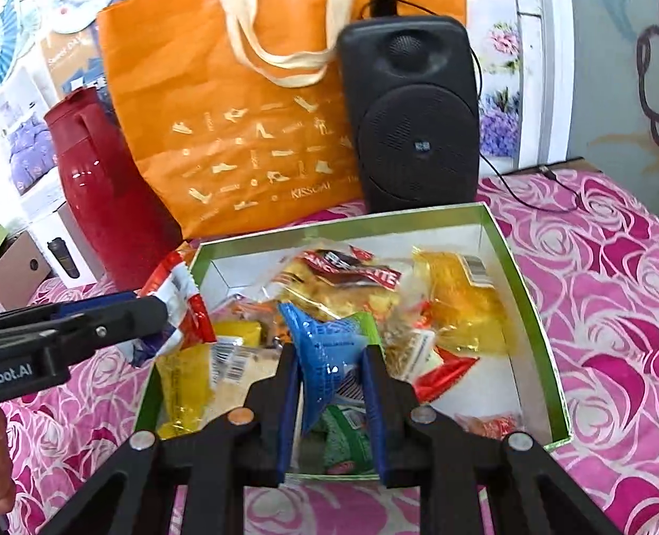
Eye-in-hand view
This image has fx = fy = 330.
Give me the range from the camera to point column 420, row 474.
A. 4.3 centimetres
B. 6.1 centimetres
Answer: B.
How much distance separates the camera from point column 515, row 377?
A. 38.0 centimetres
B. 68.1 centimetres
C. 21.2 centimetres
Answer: C.
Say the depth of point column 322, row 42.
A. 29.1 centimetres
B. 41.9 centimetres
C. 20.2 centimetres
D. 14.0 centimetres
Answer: A.
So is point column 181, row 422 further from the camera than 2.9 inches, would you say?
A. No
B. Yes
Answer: B.
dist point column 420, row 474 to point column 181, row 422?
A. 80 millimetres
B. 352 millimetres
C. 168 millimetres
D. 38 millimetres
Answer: C.
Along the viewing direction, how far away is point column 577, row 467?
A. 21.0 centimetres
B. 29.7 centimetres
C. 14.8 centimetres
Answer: C.
